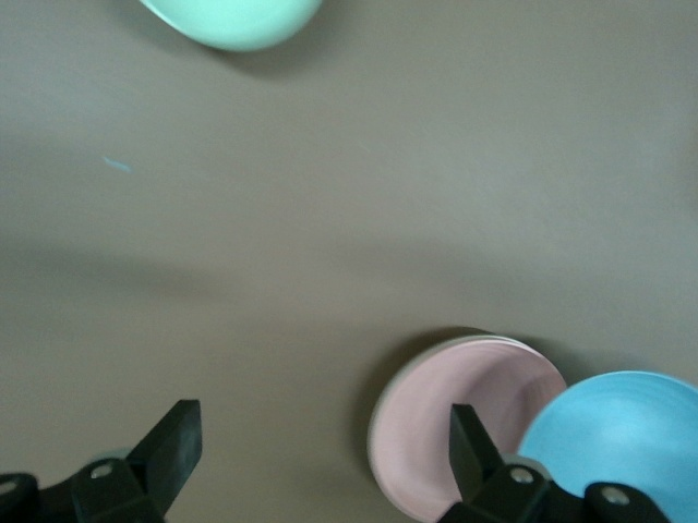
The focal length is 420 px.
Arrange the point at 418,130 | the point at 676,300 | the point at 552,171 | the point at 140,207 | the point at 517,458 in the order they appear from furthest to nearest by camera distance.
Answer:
the point at 676,300 → the point at 552,171 → the point at 418,130 → the point at 140,207 → the point at 517,458

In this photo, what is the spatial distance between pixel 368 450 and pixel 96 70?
0.404 m

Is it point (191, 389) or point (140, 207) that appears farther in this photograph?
point (191, 389)

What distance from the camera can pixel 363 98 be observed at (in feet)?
1.144

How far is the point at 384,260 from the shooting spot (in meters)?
0.381

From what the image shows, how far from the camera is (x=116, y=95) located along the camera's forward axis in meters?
0.320

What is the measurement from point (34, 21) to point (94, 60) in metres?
0.043

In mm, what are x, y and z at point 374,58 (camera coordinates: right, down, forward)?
(18, -170, 343)

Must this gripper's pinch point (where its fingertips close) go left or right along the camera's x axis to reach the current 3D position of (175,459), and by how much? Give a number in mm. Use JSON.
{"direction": "left", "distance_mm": 44}

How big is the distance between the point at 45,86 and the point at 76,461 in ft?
1.029

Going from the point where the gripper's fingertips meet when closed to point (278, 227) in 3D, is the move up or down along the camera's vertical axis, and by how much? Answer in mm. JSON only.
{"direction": "up", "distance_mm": 95}

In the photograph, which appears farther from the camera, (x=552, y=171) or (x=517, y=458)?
(x=552, y=171)

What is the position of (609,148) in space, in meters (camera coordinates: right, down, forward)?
(0.240, -0.110, 0.392)

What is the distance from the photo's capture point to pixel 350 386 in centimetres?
40.1

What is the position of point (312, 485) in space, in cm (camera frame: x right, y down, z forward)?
(-4.0, 21.7, 41.6)

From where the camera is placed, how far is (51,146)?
0.320 m

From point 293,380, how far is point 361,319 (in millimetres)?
84

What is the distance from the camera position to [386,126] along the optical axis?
357 millimetres

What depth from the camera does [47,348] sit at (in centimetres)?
34.9

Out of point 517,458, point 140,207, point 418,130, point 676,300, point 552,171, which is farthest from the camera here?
point 676,300

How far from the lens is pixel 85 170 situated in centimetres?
32.7

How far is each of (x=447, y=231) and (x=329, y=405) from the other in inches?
7.78

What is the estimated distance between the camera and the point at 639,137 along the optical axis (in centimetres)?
39.4

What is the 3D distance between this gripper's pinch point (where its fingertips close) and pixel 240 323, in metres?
0.225

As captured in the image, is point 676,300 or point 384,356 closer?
point 384,356

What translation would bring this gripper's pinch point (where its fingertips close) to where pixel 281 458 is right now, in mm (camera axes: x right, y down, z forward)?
(-58, 123, 241)

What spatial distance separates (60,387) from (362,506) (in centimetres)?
30.5
